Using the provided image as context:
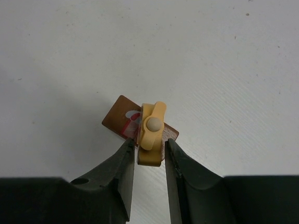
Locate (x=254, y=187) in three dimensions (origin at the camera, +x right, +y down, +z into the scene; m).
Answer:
(0.017, 0.012, 0.033)

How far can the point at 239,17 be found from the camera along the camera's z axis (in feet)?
1.02

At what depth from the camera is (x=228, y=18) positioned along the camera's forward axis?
0.31m

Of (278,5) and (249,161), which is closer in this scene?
(249,161)

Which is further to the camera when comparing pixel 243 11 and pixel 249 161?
pixel 243 11

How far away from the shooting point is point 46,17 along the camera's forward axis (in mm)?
276

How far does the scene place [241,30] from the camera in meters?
0.31

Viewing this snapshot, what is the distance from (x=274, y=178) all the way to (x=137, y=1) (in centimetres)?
31.4

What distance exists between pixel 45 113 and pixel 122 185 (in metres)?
0.21

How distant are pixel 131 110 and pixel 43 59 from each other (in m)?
0.17

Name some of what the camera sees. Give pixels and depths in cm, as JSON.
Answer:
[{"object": "dark brown flat block", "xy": [119, 117], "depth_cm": 16.8}, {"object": "pale tan block", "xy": [152, 127], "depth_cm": 13.4}]

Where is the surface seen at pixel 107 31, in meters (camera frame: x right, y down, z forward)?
(-0.058, -0.111, 0.283)

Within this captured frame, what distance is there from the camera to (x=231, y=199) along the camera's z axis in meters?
0.04

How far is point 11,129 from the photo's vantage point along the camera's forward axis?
25.1 cm

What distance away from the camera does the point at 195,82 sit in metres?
0.29

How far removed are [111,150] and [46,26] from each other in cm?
18.7

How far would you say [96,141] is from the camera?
26.2 centimetres
